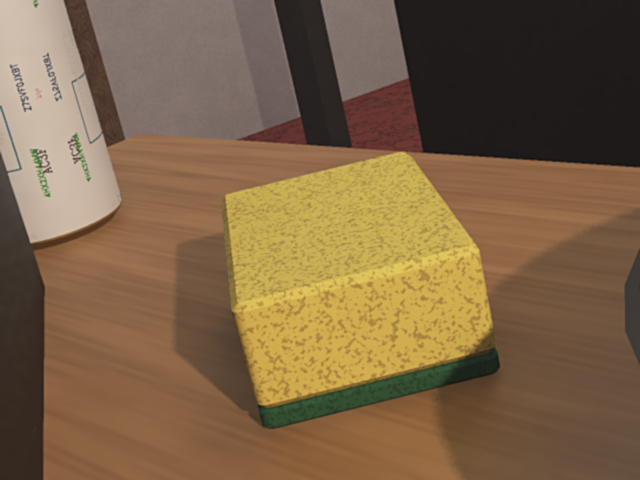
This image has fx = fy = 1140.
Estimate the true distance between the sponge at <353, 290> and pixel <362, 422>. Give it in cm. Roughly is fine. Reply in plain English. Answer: The distance from the sponge at <353, 290> to pixel <362, 422> is 4 cm.
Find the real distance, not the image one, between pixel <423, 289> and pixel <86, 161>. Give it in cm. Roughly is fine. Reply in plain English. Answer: Between pixel <423, 289> and pixel <86, 161>, the distance is 25 cm.
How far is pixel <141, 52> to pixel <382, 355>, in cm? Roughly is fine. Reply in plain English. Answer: In the real scene, pixel <141, 52> and pixel <382, 355> are separated by 375 cm, point to point.
